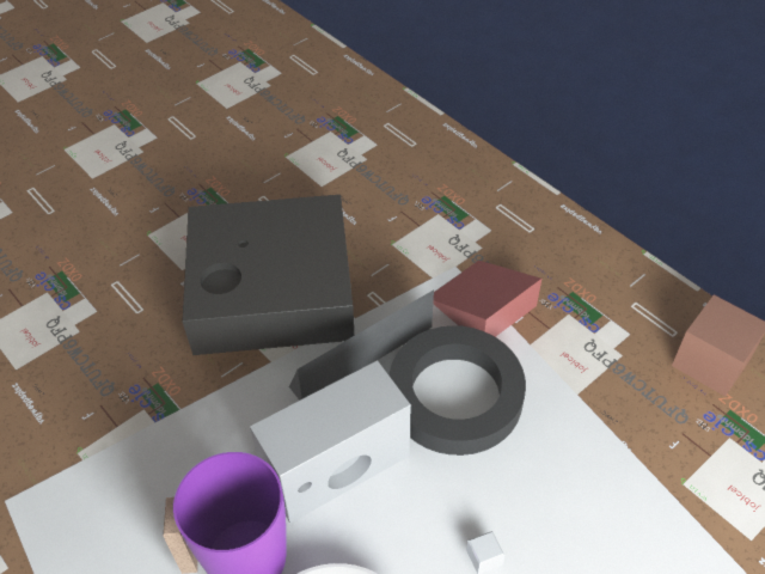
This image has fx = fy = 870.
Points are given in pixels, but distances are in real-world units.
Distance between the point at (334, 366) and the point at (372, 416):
4 inches
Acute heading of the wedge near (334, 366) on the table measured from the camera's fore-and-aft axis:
55°
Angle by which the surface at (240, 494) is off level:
85°
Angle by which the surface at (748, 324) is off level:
0°
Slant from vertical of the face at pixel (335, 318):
0°
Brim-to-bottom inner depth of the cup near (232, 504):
4 inches
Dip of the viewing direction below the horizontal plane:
50°
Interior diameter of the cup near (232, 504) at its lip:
3 inches
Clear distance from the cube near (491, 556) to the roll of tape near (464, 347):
3 inches
